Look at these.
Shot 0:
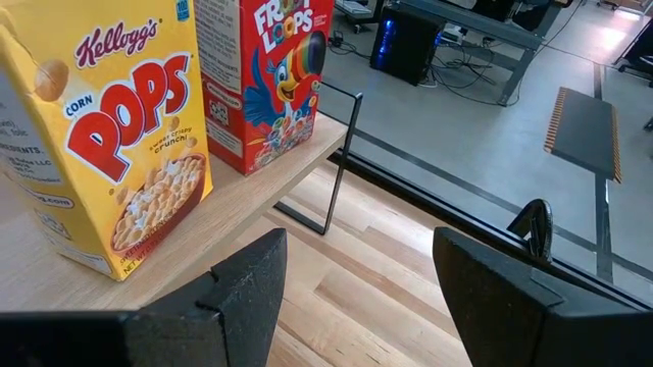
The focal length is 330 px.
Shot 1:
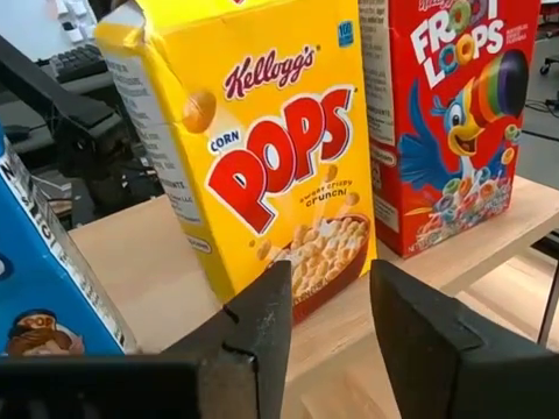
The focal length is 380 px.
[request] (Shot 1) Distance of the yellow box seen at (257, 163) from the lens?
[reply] The camera is 4.9 in from the yellow box seen at (257, 163).
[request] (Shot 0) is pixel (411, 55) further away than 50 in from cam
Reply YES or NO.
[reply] YES
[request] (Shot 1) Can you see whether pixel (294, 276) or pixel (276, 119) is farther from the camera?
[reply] Pixel (294, 276) is farther.
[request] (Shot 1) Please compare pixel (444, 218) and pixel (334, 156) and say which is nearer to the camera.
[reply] Pixel (334, 156) sits closer.
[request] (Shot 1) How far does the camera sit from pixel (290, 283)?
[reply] About 3.6 in.
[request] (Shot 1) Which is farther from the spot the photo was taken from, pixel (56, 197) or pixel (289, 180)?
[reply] Pixel (56, 197) is deeper.
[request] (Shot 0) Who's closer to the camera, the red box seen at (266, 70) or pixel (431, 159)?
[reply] The red box seen at (266, 70) is nearer the lens.
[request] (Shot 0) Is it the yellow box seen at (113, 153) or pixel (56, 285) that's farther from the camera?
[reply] Pixel (56, 285) lies farther out.
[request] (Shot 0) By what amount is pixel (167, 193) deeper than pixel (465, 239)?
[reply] I'd say 2.4 in.
